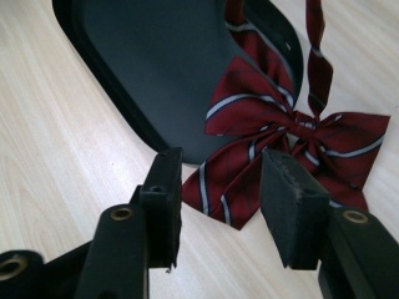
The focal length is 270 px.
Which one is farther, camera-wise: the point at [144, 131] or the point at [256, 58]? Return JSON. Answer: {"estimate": "point at [144, 131]"}
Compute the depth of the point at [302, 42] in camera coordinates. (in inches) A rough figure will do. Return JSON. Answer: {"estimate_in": 9}
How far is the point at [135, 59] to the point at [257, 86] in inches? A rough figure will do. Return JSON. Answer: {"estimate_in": 6}
